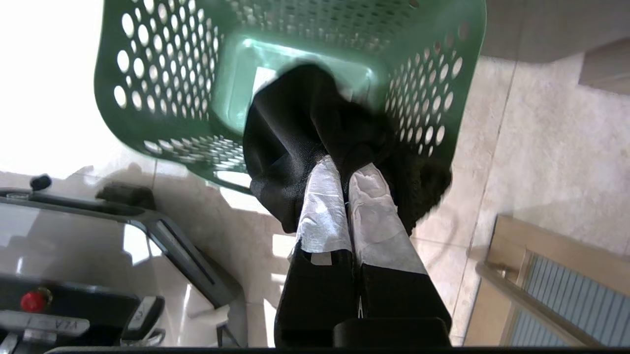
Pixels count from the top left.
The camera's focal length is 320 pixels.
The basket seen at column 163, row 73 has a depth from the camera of 43 cm.
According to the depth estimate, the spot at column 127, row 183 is 63 cm from the camera.
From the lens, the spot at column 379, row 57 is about 58 cm away.
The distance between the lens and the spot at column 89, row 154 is 63 cm.
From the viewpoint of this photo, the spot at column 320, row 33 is 55 cm away.
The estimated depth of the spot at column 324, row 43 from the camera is 58 cm.
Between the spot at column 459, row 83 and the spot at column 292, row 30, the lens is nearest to the spot at column 459, row 83.
